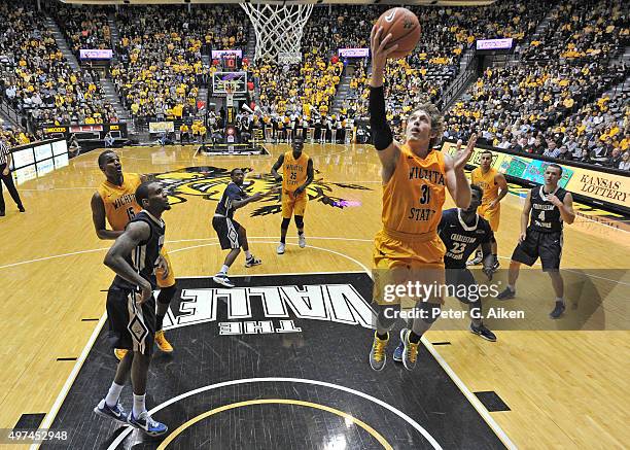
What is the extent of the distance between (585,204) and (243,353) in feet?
33.9

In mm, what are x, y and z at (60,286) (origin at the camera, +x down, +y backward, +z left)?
(839, -6277, 3460)

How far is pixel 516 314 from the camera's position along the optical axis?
5.66m

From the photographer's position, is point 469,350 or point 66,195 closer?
point 469,350

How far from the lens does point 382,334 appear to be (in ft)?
12.6

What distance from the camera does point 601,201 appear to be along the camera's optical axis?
11117 mm

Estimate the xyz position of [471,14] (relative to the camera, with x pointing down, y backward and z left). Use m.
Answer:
(-14.80, -32.56, -11.06)

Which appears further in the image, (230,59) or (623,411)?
(230,59)

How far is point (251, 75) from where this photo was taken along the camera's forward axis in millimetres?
28141

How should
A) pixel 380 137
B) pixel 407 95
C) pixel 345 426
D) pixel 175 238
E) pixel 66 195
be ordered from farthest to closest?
pixel 407 95
pixel 66 195
pixel 175 238
pixel 345 426
pixel 380 137

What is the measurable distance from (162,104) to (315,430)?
992 inches

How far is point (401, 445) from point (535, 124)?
1842cm

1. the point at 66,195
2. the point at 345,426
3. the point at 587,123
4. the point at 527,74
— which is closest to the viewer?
the point at 345,426

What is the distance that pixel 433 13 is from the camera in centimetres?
3359

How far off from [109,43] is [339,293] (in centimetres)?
3027

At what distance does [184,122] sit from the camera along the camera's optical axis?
25000 millimetres

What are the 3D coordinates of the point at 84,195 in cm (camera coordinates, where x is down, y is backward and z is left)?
(-78, -1213, 604)

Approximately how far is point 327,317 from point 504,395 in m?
2.08

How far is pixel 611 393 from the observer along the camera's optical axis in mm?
4090

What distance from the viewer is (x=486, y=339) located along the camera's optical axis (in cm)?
503

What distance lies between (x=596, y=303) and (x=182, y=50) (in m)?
29.5

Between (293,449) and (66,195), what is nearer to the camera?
(293,449)

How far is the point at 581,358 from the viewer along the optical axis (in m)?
4.66
